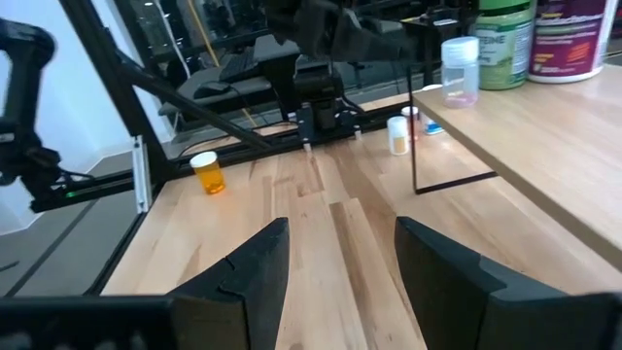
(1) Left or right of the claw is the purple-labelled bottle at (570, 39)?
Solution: Right.
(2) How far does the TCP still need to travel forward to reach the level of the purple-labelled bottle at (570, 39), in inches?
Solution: 9 inches.
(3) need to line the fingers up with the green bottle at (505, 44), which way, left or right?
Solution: Right.
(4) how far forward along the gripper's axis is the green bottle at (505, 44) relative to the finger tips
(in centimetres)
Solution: 23 centimetres.
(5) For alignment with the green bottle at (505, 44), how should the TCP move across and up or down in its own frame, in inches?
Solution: Right by 7 inches; up by 3 inches.
